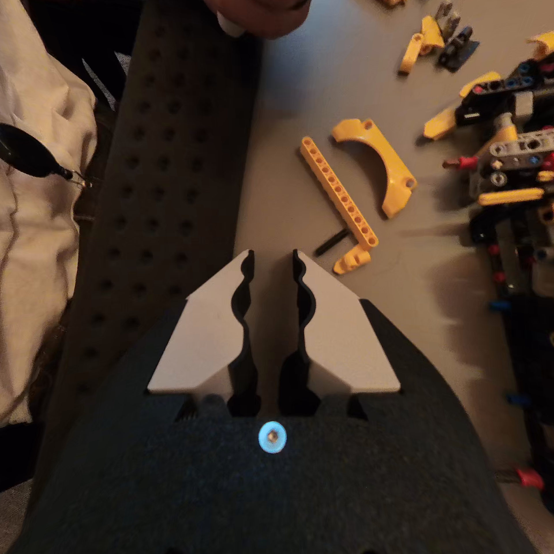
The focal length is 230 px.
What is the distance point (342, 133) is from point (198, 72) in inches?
4.36

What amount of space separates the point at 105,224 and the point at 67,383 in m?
0.102

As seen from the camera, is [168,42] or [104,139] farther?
[104,139]

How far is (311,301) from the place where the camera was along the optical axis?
95 millimetres

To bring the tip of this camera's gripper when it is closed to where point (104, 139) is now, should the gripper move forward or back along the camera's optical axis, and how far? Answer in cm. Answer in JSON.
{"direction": "forward", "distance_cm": 7.5}

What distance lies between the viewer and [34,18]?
242 mm

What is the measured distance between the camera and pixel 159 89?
0.544ft

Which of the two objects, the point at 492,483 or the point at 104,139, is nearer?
the point at 492,483

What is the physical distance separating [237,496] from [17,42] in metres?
0.328

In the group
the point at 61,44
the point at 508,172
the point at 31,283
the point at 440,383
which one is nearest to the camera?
the point at 440,383

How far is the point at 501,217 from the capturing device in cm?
12.1

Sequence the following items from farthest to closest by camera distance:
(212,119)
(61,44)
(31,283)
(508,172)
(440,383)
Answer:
(61,44)
(31,283)
(212,119)
(508,172)
(440,383)

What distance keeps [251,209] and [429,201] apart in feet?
0.383

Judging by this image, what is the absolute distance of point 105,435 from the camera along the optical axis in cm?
5.3

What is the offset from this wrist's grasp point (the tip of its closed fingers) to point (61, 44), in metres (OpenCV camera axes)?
(-0.249, -0.255, 0.117)

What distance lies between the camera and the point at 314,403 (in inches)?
5.52

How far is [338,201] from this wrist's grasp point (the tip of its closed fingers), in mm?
52

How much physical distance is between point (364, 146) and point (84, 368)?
23.1cm

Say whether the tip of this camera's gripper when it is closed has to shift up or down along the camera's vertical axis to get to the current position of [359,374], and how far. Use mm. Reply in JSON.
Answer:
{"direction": "down", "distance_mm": 43}

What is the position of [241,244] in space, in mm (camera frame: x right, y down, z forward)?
(-25, -23, 162)

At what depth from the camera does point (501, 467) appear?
0.122 meters

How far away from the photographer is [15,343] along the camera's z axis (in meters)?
0.189

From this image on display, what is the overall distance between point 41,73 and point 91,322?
0.711 ft

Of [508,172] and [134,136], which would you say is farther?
[134,136]

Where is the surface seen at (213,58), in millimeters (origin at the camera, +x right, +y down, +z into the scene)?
(-45, -154, 164)

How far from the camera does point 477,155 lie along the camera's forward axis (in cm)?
14.0

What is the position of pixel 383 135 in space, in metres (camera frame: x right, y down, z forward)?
(0.073, -0.097, 0.159)
